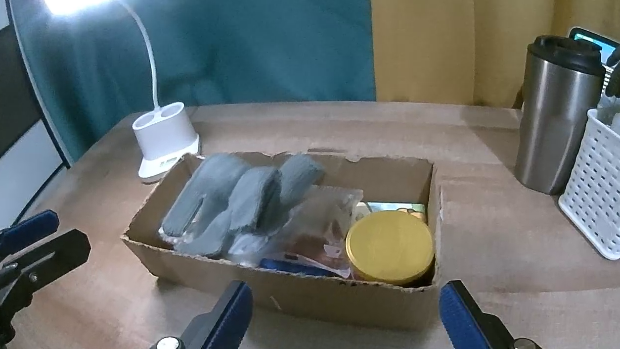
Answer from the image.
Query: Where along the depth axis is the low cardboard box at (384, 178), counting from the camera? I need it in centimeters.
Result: 26.0 centimeters.
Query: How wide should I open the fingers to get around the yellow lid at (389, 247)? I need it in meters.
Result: 0.055 meters.
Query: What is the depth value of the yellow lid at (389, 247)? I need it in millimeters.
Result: 186 millimeters.
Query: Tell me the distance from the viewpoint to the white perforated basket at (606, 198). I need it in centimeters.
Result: 20.4 centimeters.
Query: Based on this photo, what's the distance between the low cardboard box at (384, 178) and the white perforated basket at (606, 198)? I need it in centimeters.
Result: 21.5 centimeters.
